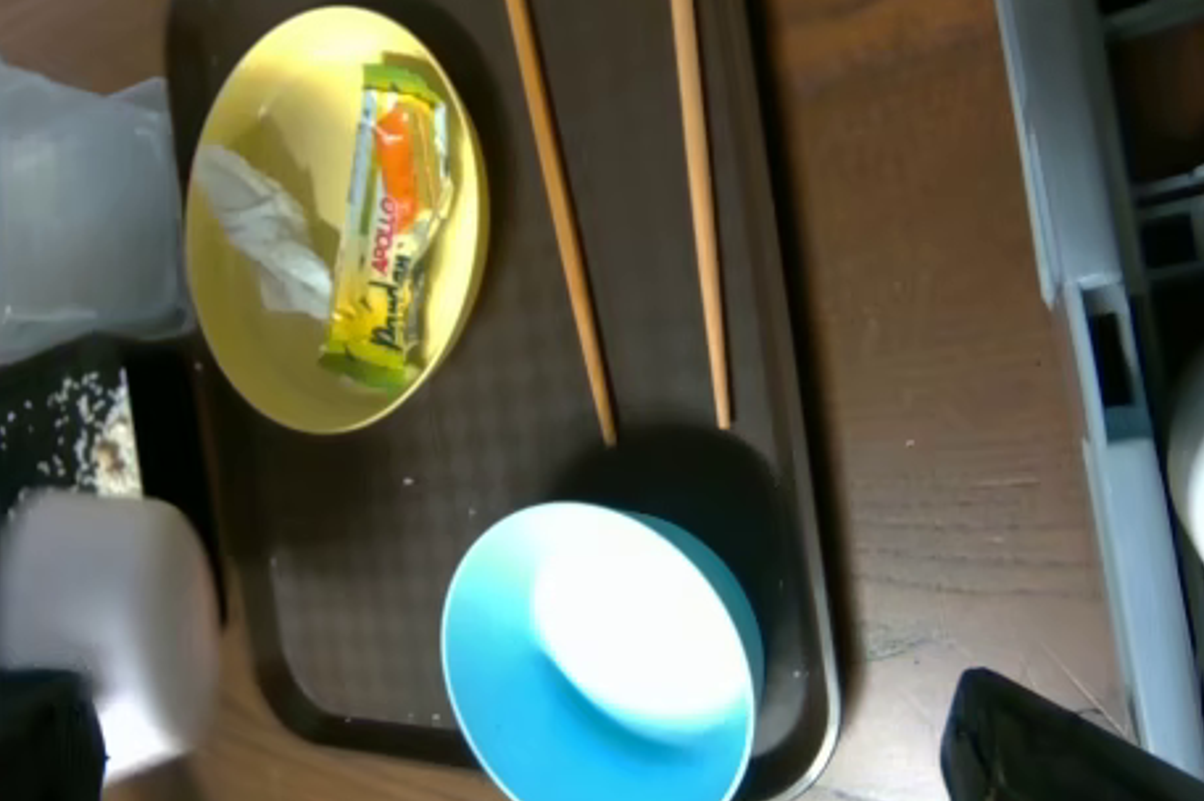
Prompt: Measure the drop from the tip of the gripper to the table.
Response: The tool tip's height over the table is 216 mm.

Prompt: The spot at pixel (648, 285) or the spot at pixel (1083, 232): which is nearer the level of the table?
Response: Of the spot at pixel (648, 285) and the spot at pixel (1083, 232), the spot at pixel (648, 285) is lower.

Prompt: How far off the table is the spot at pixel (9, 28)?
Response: The spot at pixel (9, 28) is 0 mm above the table.

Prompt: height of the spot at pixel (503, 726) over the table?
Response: The spot at pixel (503, 726) is 36 mm above the table.

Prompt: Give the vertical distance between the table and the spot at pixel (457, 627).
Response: Measured up from the table, the spot at pixel (457, 627) is at 46 mm.

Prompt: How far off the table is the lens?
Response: The camera is 291 mm above the table.

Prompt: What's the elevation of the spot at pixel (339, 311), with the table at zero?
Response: Relative to the table, the height of the spot at pixel (339, 311) is 22 mm.

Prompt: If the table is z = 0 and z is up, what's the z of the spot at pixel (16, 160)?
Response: The spot at pixel (16, 160) is 91 mm above the table.

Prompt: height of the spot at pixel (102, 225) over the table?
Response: Measured up from the table, the spot at pixel (102, 225) is at 44 mm.

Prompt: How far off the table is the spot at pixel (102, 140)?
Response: Measured up from the table, the spot at pixel (102, 140) is at 38 mm.

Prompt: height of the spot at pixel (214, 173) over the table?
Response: Measured up from the table, the spot at pixel (214, 173) is at 29 mm.

